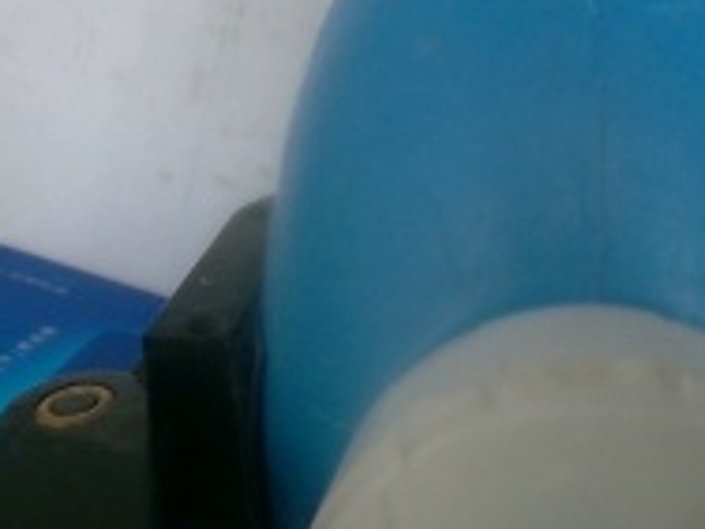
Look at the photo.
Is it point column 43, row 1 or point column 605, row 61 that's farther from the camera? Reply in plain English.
Point column 43, row 1 is deeper.

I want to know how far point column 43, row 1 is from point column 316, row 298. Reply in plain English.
Best guess: 331 millimetres.

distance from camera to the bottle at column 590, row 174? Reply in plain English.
I'd estimate 70 millimetres.

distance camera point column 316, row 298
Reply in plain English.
Close to 79 millimetres.

